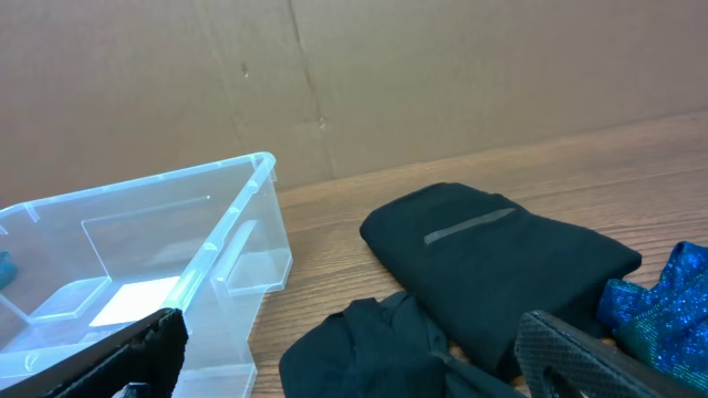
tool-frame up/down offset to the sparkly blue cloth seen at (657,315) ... 87 millimeters down
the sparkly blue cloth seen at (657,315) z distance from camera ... 220 millimeters
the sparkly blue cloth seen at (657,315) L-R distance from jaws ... 190 millimeters to the right
